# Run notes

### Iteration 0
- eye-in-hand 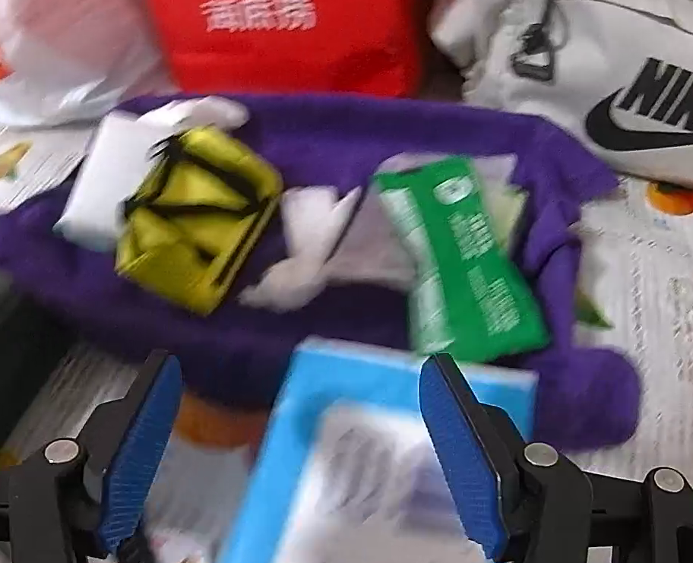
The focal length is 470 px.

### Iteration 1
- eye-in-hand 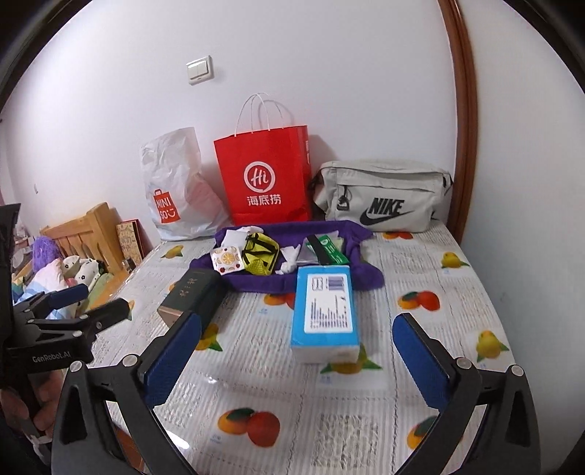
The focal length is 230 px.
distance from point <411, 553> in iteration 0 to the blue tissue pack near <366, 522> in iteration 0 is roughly 17 millimetres
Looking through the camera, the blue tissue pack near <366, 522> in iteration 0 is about 130 millimetres away.
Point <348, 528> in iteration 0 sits 129 millimetres from the camera.
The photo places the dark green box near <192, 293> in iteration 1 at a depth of 351 millimetres.
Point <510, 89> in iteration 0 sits 293 millimetres from the camera.
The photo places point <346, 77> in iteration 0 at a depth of 338 millimetres.
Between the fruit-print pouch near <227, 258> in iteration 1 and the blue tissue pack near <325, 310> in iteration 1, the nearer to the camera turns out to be the blue tissue pack.
